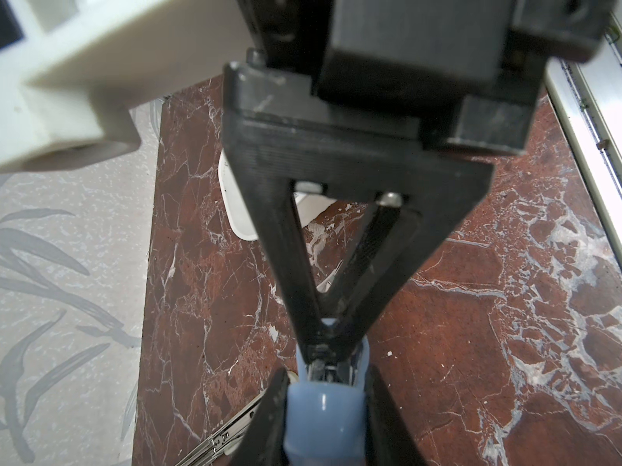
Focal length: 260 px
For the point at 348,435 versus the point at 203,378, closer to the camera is the point at 348,435.
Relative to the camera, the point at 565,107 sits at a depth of 20.0 centimetres.
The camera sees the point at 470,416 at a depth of 20.6 centimetres.
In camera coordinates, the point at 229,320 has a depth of 40.7 centimetres.
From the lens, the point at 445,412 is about 21.6 centimetres away.
